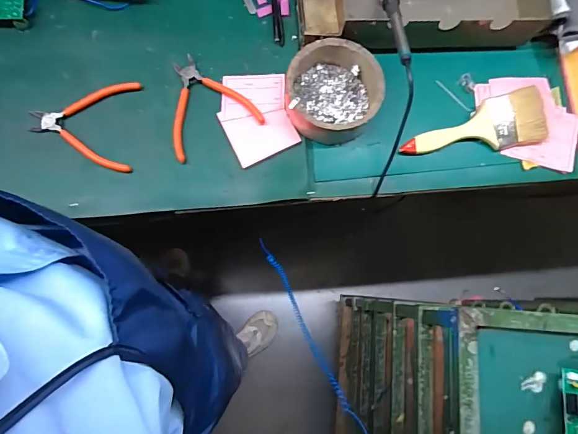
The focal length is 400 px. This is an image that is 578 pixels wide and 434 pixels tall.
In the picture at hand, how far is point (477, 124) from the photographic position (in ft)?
1.76

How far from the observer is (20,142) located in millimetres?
520

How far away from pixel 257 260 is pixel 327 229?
0.34 metres

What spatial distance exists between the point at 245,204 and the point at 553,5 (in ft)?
1.60

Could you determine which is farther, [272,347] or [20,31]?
[272,347]

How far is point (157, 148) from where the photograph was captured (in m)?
0.53

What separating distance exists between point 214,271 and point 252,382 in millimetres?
463

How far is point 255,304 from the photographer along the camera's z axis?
3.914ft

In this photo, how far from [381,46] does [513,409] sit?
474 mm

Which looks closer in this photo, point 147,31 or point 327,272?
point 147,31

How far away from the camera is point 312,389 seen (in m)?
1.15

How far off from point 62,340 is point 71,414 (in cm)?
4.0

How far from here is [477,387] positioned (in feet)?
1.39

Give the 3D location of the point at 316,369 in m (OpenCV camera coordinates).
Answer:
(0.081, 0.446, 1.172)

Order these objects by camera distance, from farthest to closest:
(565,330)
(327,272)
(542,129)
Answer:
(327,272) > (542,129) > (565,330)

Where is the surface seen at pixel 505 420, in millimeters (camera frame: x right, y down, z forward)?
(232, 218, 429)

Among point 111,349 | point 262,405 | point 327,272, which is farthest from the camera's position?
point 327,272

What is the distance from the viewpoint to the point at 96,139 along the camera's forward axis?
1.726 feet

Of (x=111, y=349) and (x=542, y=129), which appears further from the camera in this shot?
(x=542, y=129)

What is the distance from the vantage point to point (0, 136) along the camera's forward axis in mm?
519

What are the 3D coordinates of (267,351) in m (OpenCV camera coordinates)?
(-0.066, 0.413, 1.231)

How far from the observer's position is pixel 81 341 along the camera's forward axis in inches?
8.72

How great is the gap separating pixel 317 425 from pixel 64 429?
103.9 cm
